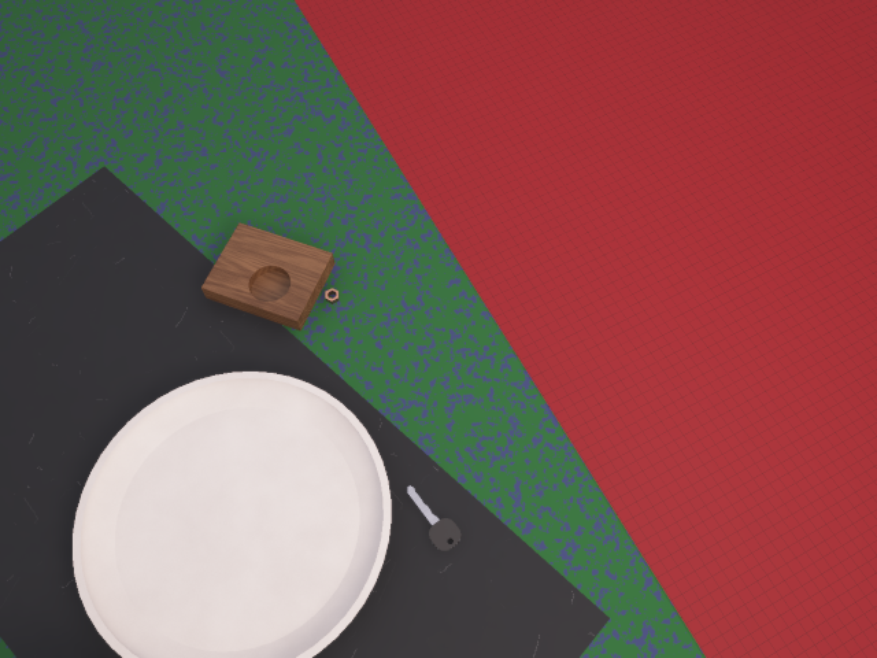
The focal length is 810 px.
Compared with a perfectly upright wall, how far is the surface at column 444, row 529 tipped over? Approx. 90°
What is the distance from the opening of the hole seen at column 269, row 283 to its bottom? Approx. 0.9 cm
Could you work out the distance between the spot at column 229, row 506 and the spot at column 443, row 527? Approx. 14.2 cm
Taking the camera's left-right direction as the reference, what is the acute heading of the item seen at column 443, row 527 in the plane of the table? Approx. 53°
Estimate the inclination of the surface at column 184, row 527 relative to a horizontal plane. Approx. 0°
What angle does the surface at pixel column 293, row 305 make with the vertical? Approx. 90°
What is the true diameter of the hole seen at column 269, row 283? Approx. 3.1 cm
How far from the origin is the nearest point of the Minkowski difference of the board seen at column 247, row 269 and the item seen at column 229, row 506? Approx. 4.4 cm
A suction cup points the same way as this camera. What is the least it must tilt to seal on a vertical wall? Approx. 63°
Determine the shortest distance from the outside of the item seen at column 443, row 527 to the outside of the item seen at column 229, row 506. Approx. 1.7 cm
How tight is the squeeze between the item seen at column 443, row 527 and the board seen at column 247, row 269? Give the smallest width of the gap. Approx. 14.3 cm
